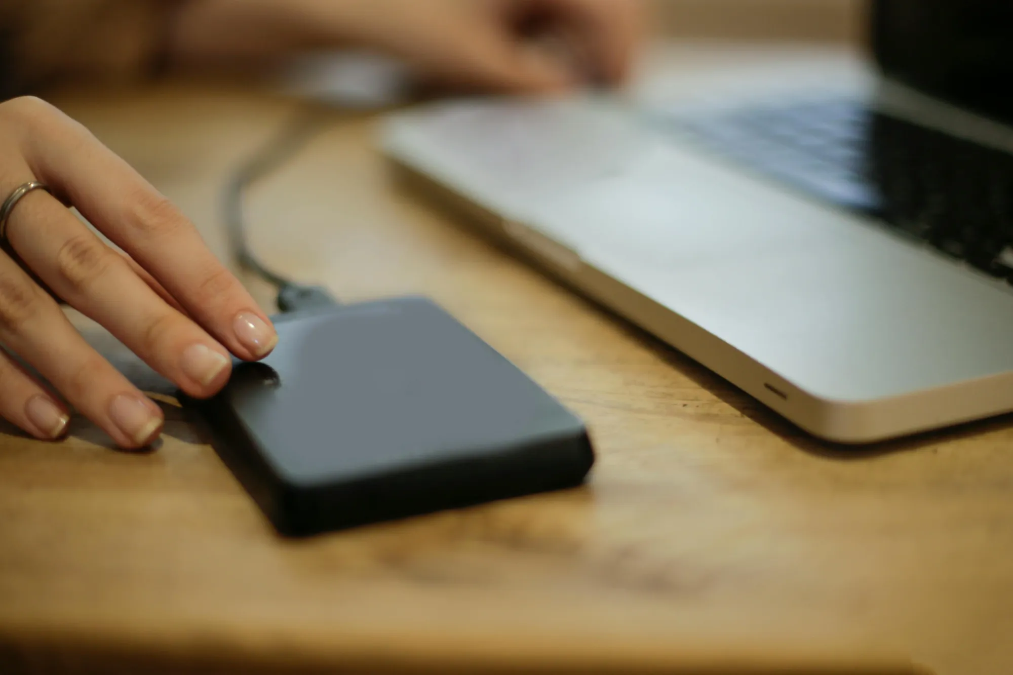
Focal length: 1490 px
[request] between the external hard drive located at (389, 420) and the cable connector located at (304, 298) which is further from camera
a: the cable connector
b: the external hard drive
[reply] a
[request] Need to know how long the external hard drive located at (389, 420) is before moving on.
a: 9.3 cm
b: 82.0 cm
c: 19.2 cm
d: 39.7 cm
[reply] a
